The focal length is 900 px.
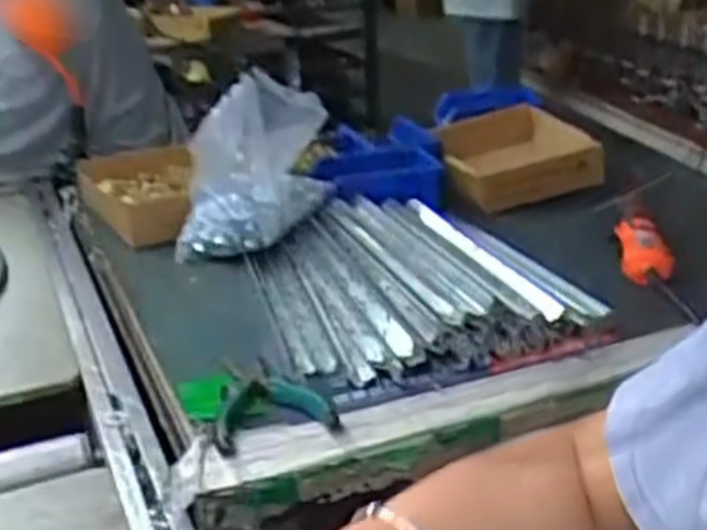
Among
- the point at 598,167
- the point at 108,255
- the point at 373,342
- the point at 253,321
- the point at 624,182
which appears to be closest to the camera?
the point at 373,342

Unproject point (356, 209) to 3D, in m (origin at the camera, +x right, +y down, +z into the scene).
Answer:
(0.003, -0.061, 1.001)

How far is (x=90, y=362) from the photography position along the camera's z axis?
32.93 inches

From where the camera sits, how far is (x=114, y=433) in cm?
73.4

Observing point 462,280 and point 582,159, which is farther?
point 582,159

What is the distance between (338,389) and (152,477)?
0.524 feet

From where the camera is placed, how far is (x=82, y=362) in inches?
33.30

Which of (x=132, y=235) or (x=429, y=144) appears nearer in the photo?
(x=132, y=235)

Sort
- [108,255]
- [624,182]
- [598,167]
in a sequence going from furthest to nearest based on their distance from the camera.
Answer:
[624,182], [598,167], [108,255]

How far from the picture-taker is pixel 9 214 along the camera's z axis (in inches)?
50.68

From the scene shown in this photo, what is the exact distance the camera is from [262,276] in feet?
3.099

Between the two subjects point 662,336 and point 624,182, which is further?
point 624,182

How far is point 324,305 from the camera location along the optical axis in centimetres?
84.6

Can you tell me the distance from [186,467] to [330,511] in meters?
0.110

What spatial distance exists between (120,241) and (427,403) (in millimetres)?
507

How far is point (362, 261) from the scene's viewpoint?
904 mm

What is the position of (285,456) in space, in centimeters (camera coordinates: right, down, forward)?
(-4.9, 13.8, 65.1)

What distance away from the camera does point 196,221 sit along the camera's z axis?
100.2 centimetres

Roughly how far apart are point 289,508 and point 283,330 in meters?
0.232

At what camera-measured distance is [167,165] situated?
1169mm

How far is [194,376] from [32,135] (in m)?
0.689

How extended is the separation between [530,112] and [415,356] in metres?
0.646

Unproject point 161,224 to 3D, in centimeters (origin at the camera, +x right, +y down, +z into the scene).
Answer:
(-22.5, -4.7, 106.5)
